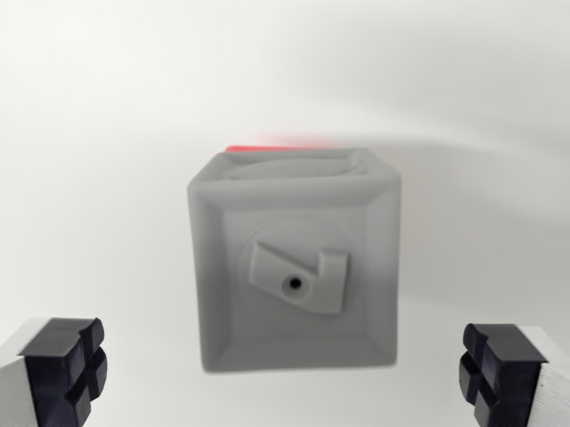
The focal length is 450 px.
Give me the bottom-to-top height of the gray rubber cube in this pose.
4.2 in
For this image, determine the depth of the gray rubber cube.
4.7 in
